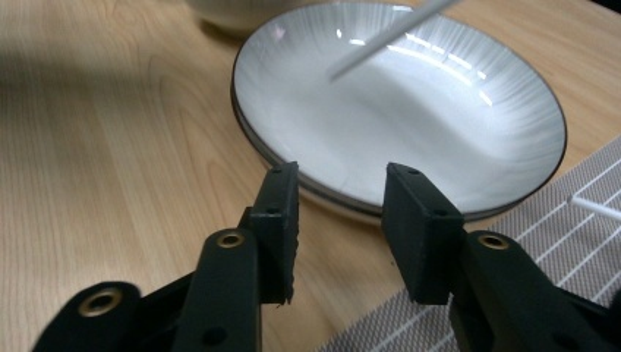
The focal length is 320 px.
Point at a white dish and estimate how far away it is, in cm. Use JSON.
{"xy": [445, 107], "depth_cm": 20.7}
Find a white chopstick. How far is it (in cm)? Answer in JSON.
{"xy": [402, 25], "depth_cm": 23.2}
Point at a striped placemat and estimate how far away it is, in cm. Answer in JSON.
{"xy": [570, 238], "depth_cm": 16.7}
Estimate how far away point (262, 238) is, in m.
0.074
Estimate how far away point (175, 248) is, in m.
0.147
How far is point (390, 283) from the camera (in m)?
0.145
